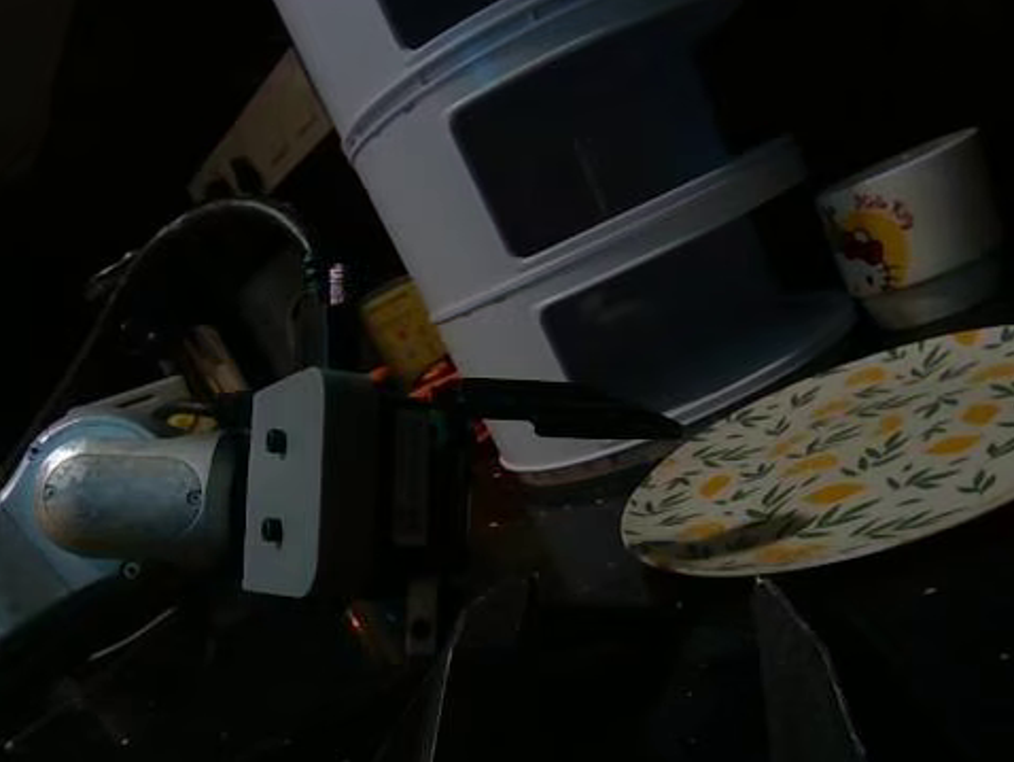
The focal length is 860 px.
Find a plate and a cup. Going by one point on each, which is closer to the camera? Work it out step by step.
Plate: pixel (904, 442), depth ≈ 30.2 cm
Cup: pixel (915, 228), depth ≈ 40.9 cm
Depths: 30.2 < 40.9
Answer: plate
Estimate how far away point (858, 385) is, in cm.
37.2
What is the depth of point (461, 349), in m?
0.463
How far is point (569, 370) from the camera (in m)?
0.428
